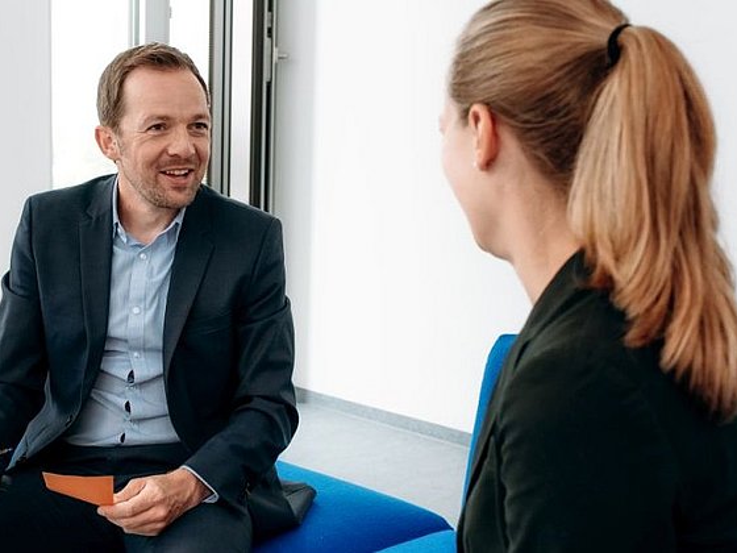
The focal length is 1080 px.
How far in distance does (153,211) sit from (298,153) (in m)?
2.58

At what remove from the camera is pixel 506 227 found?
105 centimetres

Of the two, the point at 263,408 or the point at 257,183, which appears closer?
the point at 263,408

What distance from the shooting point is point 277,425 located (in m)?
2.02

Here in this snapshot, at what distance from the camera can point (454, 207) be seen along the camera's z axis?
4.12 metres

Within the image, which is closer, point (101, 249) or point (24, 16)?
point (101, 249)

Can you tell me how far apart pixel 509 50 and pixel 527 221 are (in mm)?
163

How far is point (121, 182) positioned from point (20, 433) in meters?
0.54

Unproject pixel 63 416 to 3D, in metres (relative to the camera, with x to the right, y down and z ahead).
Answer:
(-0.59, 0.27, 2.06)

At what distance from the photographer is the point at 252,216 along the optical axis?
7.07 feet

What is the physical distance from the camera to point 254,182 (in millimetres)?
4689

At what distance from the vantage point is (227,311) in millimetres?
2062

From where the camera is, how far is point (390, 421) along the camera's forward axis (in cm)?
452

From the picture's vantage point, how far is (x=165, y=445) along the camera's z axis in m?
2.05

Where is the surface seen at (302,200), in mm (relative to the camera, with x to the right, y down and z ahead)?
(-290, -330, 4688)

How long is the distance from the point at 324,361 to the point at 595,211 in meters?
3.82

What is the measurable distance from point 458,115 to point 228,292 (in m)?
1.09

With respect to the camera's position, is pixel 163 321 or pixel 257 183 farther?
pixel 257 183

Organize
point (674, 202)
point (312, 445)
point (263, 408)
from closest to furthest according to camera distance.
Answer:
point (674, 202)
point (263, 408)
point (312, 445)

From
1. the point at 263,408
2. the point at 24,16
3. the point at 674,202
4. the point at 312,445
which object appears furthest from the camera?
the point at 312,445

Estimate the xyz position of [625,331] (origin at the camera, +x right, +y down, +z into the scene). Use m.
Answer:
(0.21, 0.05, 0.90)

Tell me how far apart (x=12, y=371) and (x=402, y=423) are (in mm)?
2557

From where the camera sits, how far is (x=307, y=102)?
459 cm
